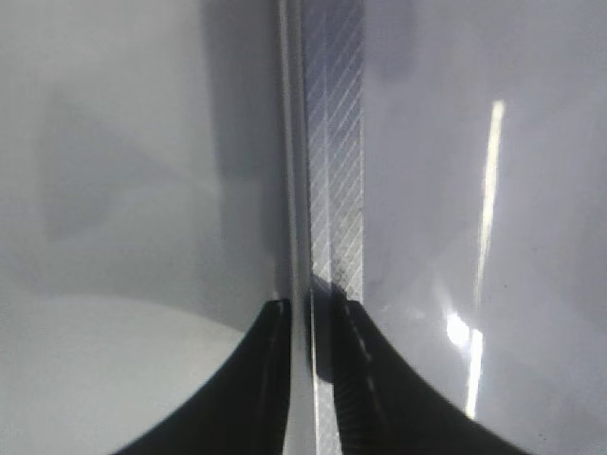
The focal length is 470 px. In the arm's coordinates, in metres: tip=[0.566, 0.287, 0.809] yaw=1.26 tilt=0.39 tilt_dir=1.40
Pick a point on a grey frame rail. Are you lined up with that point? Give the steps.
Grey frame rail: pixel (296, 147)
Going straight down, the gripper lands at: (307, 339)
Error right in the picture ≈ 0.000 m
Error up in the picture ≈ 0.049 m
Picture right, in the arm's axes = (cos(yaw), sin(yaw)) = (cos(1.26), sin(1.26)) = (0.306, 0.952)
Picture up, in the arm's axes = (-sin(yaw), cos(yaw)) = (-0.952, 0.306)
Move = error right * picture right + error up * picture up = 0.000 * (0.306, 0.952) + 0.049 * (-0.952, 0.306) = (-0.047, 0.015) m
Target = tip + move = (0.566, 0.287) + (-0.047, 0.015) = (0.519, 0.302) m
Distance to move = sqrt((-0.047)^2 + 0.015^2) = 0.049 m
Lined up (within 0.02 m)? 0.049 >= 0.02, so no
